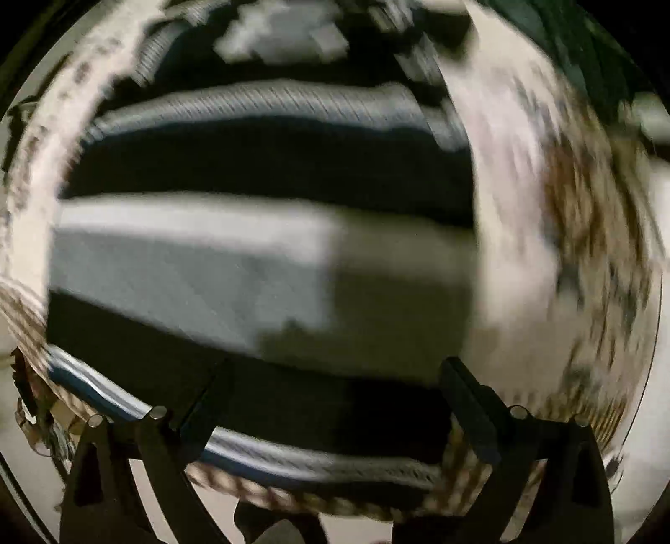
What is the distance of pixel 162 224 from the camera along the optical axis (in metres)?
0.189

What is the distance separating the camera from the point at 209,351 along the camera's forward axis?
0.189 metres

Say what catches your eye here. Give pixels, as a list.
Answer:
- floral bedspread (523, 250)
- striped sweater (251, 268)

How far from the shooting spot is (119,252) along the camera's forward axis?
7.54 inches
